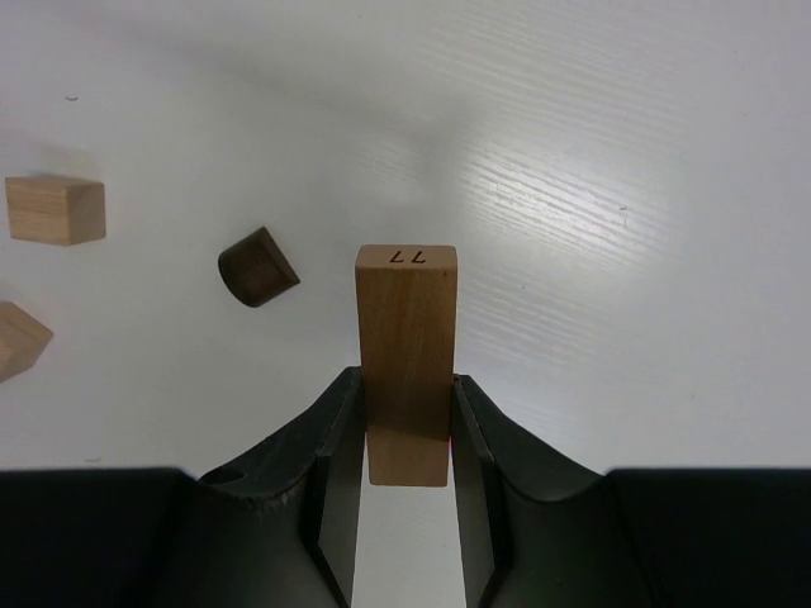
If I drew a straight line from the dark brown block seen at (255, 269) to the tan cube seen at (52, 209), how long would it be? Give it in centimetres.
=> 9.8 cm
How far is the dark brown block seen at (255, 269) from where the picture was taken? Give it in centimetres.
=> 25.6 cm
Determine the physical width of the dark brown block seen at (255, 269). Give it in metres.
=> 0.032 m
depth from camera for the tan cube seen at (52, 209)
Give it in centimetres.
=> 23.7 cm
